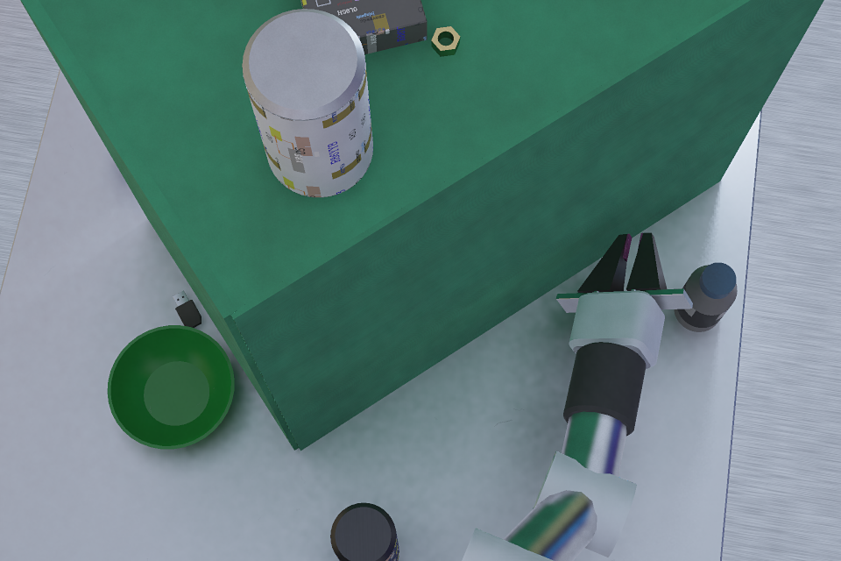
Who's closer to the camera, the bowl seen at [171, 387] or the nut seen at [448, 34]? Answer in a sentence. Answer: Of the bowl seen at [171, 387] and the nut seen at [448, 34], the lower depth value goes to the nut.
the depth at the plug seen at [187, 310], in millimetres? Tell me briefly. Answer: The plug seen at [187, 310] sits 1240 mm from the camera.
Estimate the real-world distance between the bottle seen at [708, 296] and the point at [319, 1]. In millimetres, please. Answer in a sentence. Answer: The direct distance between the bottle seen at [708, 296] and the point at [319, 1] works out to 505 mm.
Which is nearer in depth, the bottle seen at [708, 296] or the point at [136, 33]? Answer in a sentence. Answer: Of the bottle seen at [708, 296] and the point at [136, 33], the one in front from the camera's view is the point at [136, 33].
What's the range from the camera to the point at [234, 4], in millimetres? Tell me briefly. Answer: The depth of the point at [234, 4] is 848 mm.
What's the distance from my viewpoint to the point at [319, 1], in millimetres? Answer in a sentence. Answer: The picture puts the point at [319, 1] at a depth of 820 mm.
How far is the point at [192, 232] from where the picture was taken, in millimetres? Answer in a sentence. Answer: The point at [192, 232] has a depth from the camera of 801 mm.
